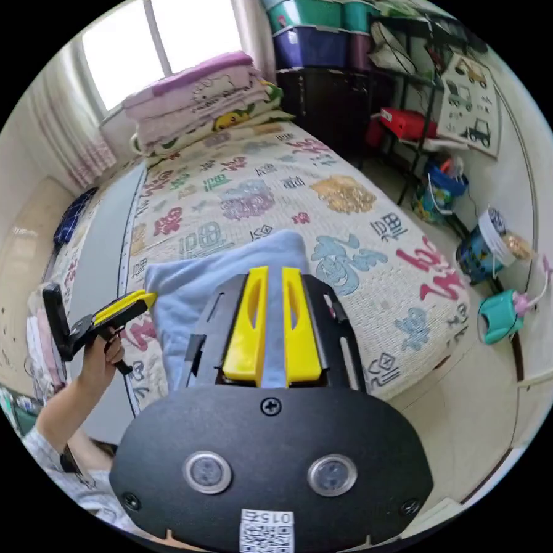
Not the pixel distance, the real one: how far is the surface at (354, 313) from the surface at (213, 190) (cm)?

71.7 centimetres

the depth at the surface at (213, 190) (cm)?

67.5 centimetres

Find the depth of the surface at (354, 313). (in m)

0.370 metres

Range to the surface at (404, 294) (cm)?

36.8 centimetres

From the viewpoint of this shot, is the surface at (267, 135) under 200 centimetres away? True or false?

true

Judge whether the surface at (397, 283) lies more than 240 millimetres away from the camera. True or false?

true

